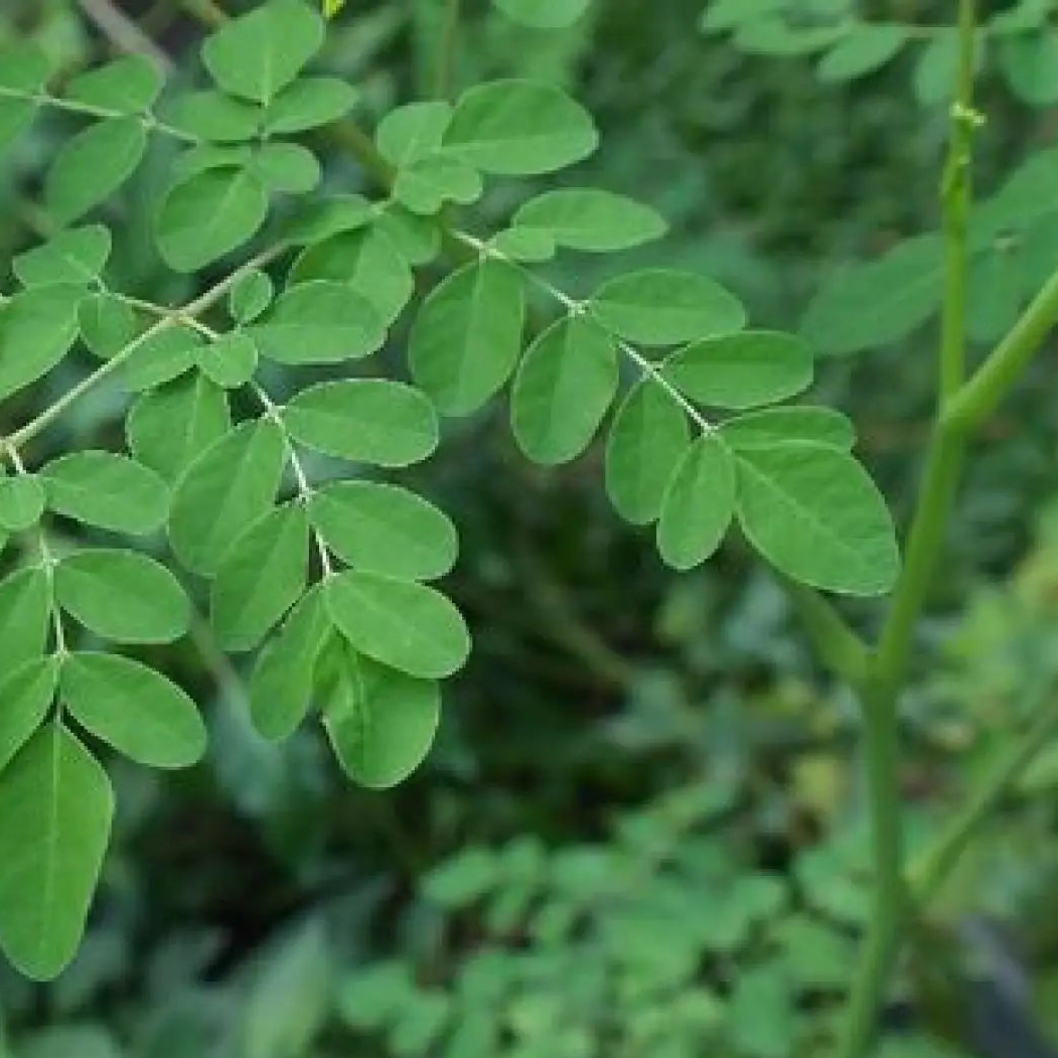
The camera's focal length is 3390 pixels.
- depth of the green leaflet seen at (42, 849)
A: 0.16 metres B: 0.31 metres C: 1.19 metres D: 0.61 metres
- B: 0.31 metres
